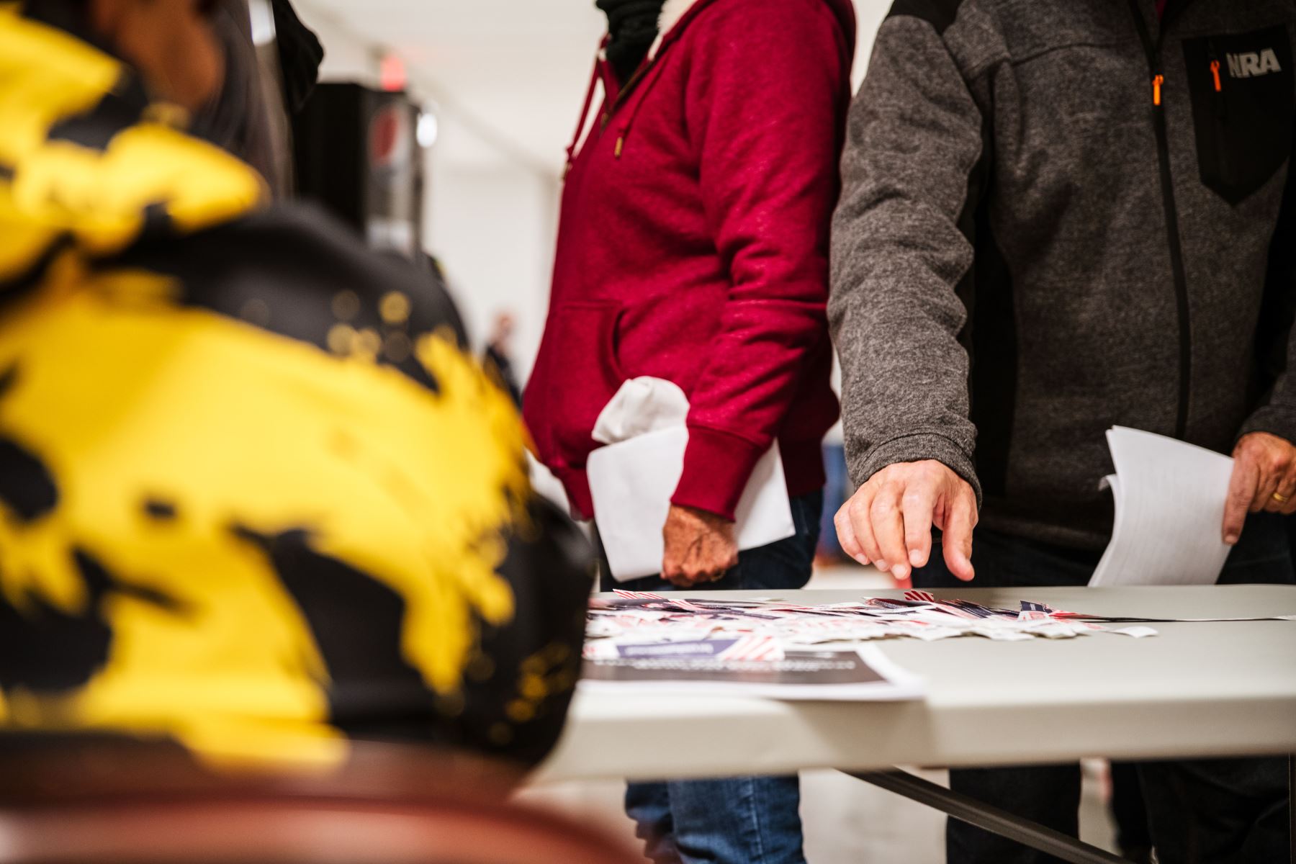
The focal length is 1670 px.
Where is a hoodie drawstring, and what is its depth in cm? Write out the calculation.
Location: (583, 114)
Edge pixels: (564, 176), (600, 58)
Size in the image = √((600 - 564)² + (176 - 58)²) = 123 px
Real size ≈ 12.9 cm
Distance = focal length · real size / size in the image = 1670 · 12.9 / 123 = 175.1 cm
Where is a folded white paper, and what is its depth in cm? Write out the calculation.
Location: (656, 479)
Edge pixels: (594, 435), (788, 536)
Size in the image = √((788 - 594)² + (536 - 435)²) = 219 px
Real size ≈ 20.1 cm
Distance = focal length · real size / size in the image = 1670 · 20.1 / 219 = 153.3 cm
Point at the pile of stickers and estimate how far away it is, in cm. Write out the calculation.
Location: (823, 622)
Edge pixels: (590, 622), (1153, 630)
Size in the image = √((1153 - 590)² + (630 - 622)²) = 563 px
Real size ≈ 39.9 cm
Distance = focal length · real size / size in the image = 1670 · 39.9 / 563 = 118.4 cm
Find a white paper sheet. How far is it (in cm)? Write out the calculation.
Location: (1164, 512)
Edge pixels: (1163, 585), (1166, 438)
Size in the image = √((1166 - 1163)² + (585 - 438)²) = 147 px
Real size ≈ 12.5 cm
Distance = focal length · real size / size in the image = 1670 · 12.5 / 147 = 142.0 cm
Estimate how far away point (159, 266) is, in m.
0.77
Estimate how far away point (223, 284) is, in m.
0.78
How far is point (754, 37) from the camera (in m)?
1.52
